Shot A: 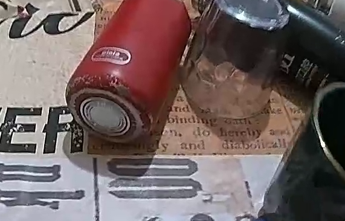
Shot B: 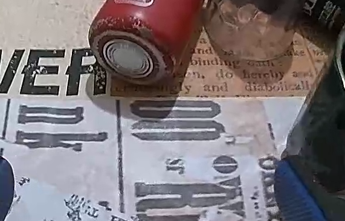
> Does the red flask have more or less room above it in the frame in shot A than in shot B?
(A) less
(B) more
(B) more
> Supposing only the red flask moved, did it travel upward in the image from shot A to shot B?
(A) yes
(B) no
(A) yes
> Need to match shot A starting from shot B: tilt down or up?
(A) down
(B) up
(B) up
